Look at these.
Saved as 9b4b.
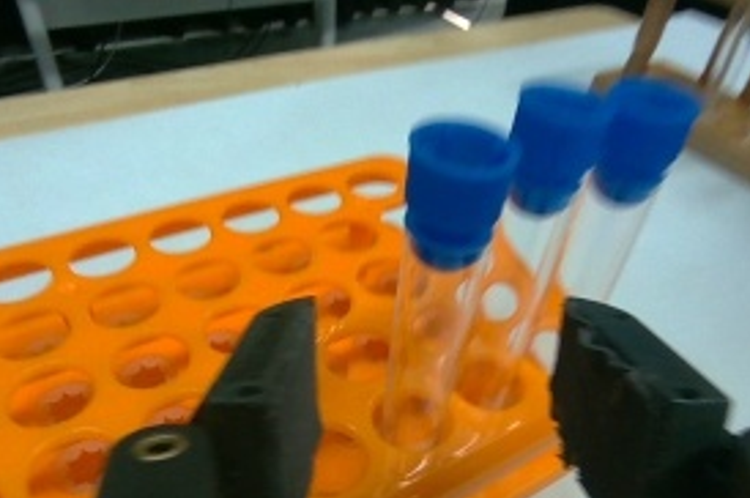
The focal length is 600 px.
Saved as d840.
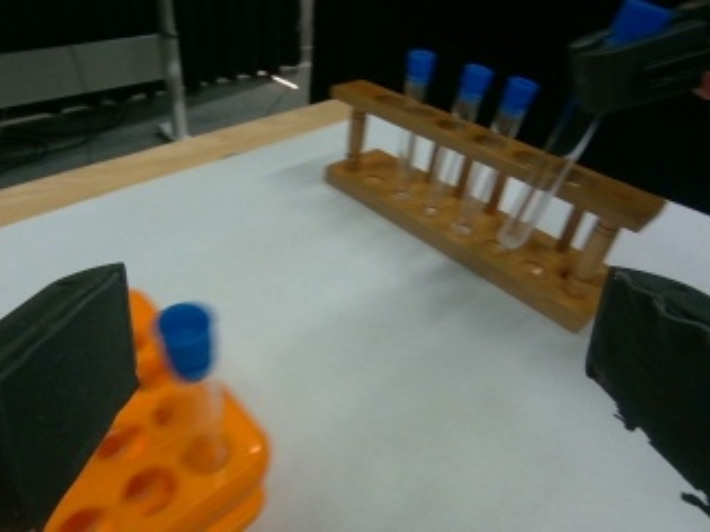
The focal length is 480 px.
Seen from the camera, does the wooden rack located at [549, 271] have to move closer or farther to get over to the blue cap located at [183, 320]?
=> closer
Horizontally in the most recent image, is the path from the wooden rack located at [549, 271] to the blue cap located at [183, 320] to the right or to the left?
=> left
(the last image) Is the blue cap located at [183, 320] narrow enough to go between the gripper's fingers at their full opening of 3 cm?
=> Yes
